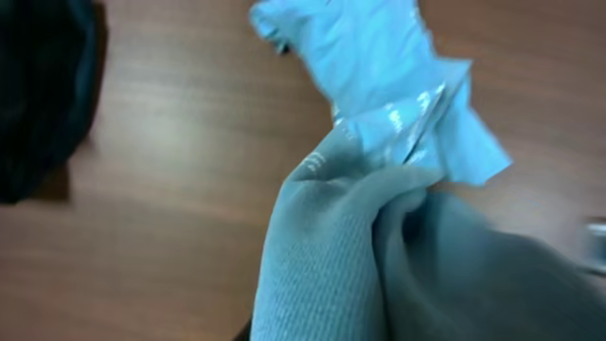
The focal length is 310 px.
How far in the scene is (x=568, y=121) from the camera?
346 mm

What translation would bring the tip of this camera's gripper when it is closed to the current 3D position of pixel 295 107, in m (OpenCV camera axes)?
(-0.008, -0.104, 0.247)

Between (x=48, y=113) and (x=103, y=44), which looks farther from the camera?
(x=103, y=44)

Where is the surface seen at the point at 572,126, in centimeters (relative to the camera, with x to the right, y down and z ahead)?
(30.6, -5.1, 34.6)

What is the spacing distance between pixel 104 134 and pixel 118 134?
0.016 metres

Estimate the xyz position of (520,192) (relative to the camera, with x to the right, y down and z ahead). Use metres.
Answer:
(0.248, 0.025, 0.348)

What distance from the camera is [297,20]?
0.312 m

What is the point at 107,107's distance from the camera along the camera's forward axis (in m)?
0.340

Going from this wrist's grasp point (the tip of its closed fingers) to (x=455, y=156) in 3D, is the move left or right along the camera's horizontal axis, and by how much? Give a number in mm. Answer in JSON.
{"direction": "right", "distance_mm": 170}

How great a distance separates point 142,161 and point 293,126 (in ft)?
0.568

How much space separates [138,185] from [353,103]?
0.833ft

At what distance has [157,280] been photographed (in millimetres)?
348

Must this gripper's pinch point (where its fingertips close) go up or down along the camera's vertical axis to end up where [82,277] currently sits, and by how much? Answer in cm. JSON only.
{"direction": "down", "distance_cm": 8.7}

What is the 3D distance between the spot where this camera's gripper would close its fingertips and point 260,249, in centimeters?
26.3

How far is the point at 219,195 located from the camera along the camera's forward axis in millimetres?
345

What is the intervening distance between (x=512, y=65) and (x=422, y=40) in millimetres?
113

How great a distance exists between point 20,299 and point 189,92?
30.6 cm

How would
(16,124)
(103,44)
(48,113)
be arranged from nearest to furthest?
1. (16,124)
2. (48,113)
3. (103,44)

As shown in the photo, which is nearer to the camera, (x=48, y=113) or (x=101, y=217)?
(x=48, y=113)

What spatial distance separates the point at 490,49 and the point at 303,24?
0.693ft

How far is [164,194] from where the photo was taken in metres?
0.344

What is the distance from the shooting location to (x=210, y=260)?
0.348 metres

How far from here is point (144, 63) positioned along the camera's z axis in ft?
1.110

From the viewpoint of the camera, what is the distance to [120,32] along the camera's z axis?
1.105 feet

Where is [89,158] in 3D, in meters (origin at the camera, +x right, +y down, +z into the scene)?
(-0.241, -0.014, 0.342)

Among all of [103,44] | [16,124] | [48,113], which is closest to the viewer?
[16,124]
